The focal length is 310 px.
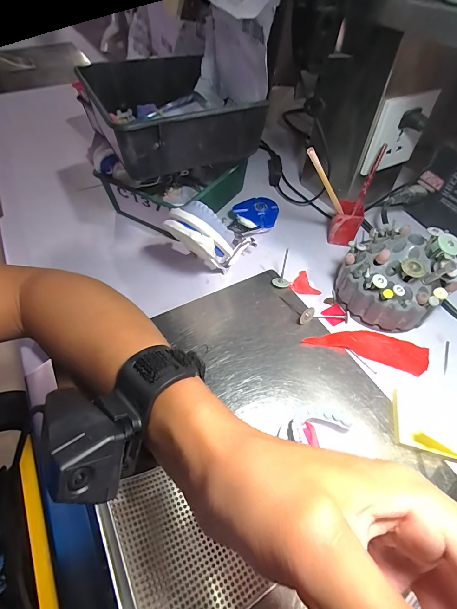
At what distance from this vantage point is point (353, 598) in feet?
0.274

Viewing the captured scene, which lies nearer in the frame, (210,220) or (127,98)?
(210,220)

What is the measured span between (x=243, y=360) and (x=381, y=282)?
15.3 cm

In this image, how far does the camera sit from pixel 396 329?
0.332 metres

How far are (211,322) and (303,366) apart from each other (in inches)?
4.21

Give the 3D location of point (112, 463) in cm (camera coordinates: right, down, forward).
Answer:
(-5.4, 7.5, 14.6)

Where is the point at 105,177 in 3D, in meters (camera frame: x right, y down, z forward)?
(-0.163, -0.168, 0.412)

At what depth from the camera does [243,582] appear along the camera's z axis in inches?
8.00

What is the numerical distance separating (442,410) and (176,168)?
35.6 cm

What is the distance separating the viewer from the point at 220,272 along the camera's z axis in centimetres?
38.3

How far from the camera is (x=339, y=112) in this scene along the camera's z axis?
43.4 cm

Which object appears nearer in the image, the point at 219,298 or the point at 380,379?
the point at 380,379

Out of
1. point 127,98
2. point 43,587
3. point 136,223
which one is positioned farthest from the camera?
point 136,223

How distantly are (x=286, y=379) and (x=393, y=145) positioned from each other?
1.072 feet

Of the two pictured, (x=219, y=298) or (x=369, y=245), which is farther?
(x=219, y=298)

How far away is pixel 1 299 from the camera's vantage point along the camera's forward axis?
0.826ft

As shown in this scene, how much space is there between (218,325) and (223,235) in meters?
0.096

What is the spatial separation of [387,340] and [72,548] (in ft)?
1.126

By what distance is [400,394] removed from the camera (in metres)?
0.292

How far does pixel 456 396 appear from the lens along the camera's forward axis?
0.289 m

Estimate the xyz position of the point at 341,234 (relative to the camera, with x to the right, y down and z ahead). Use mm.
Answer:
(147, -91, 407)

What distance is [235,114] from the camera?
0.316 meters

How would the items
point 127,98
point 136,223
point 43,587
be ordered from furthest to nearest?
point 136,223, point 127,98, point 43,587
